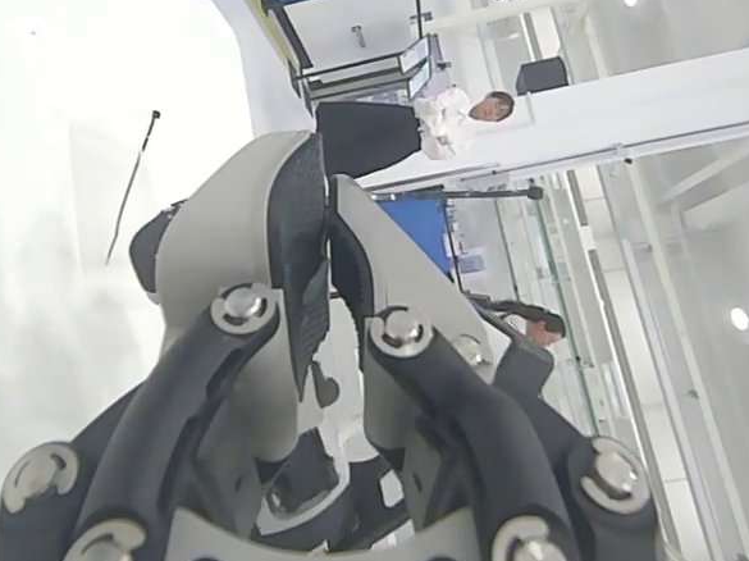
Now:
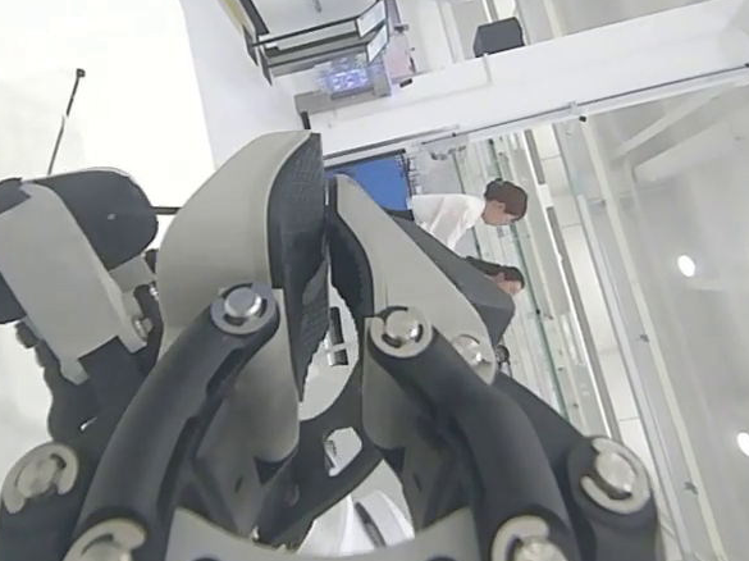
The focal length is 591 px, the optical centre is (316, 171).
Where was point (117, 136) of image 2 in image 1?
[180, 172]
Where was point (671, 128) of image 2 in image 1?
[726, 175]
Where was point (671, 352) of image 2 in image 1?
[725, 411]
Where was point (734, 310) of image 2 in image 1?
out of view
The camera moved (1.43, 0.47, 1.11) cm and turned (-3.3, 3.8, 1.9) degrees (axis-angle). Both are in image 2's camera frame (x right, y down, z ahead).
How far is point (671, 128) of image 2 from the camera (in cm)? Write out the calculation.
Match in image 1: (726, 175)
Lens distortion: small
Corrected for the turn = (726, 175) rotated by (3.3, -3.8, -1.9) degrees = (670, 129)
Disparity in x = 670 - 671 = -1 px, too small to triangulate
Depth: about 353.6 cm
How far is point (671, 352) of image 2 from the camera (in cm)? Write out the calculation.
Match in image 1: (725, 411)
Lens distortion: small
Corrected for the turn = (725, 411) rotated by (3.3, -3.8, -1.9) degrees = (669, 351)
Disparity in x = 669 - 671 = -2 px, too small to triangulate
Depth: about 394.5 cm
